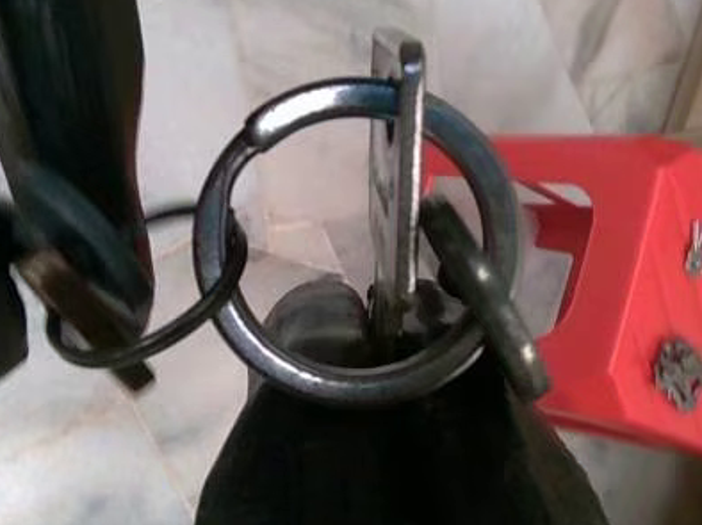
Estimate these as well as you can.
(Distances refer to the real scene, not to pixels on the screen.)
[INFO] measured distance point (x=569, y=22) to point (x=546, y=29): 58 mm
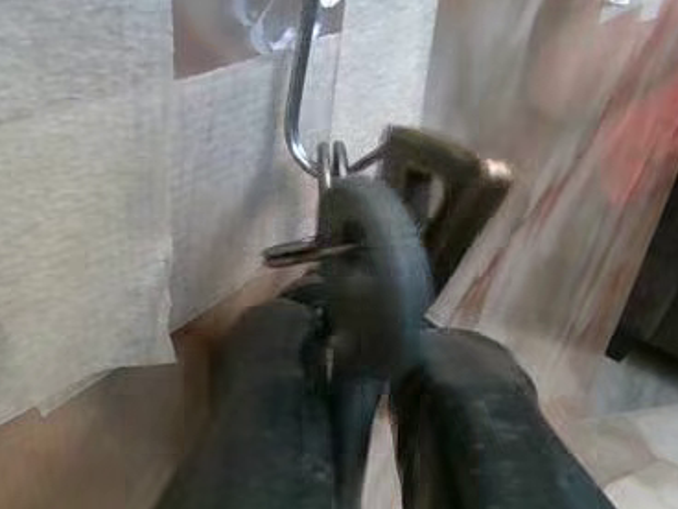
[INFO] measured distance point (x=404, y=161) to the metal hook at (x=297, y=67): 19 mm
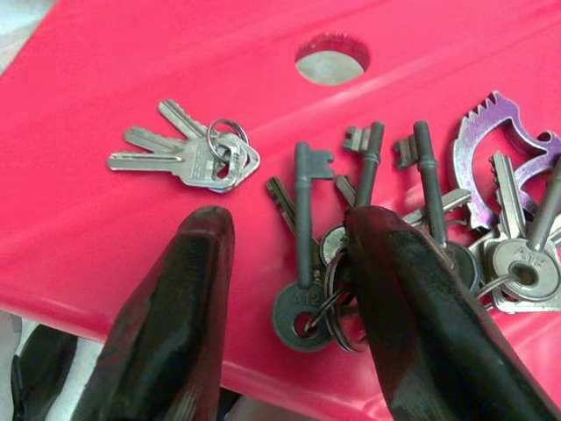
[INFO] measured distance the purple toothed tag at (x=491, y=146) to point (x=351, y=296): 82 mm
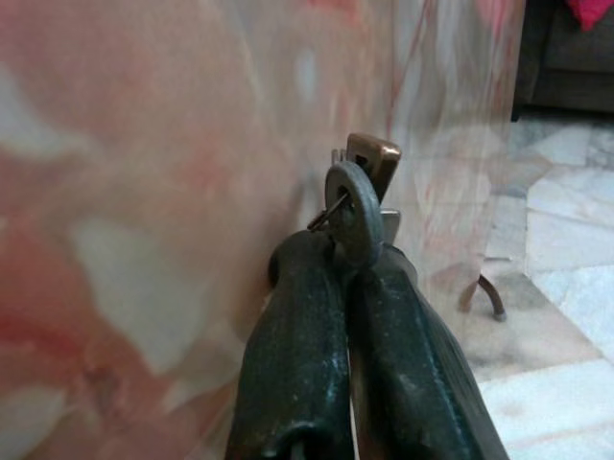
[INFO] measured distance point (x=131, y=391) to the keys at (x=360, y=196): 62 mm
